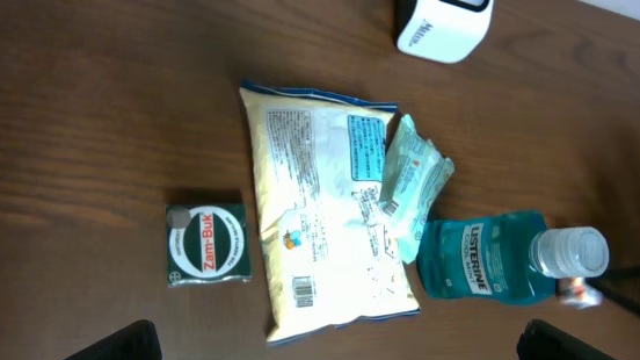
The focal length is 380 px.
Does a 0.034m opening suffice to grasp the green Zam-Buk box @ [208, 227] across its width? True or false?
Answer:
false
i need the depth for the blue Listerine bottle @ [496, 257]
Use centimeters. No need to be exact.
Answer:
29cm
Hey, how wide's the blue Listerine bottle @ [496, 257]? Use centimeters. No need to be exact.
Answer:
7cm
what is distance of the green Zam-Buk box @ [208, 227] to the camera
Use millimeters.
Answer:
293mm
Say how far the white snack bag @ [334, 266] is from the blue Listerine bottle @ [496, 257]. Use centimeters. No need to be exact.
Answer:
13cm
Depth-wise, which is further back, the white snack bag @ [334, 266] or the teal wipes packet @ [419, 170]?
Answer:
the teal wipes packet
